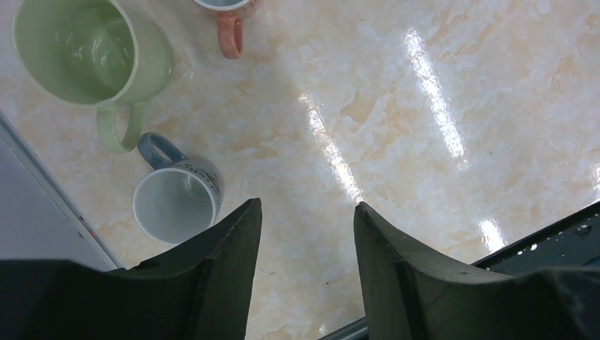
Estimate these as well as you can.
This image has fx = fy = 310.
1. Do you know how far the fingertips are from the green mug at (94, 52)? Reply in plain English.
Distance is 290 mm.
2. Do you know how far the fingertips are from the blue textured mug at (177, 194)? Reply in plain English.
Distance is 195 mm.
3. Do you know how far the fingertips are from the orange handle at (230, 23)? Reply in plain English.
Distance is 169 mm.
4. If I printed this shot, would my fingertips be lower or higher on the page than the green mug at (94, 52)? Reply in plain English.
The fingertips are lower in the shot.
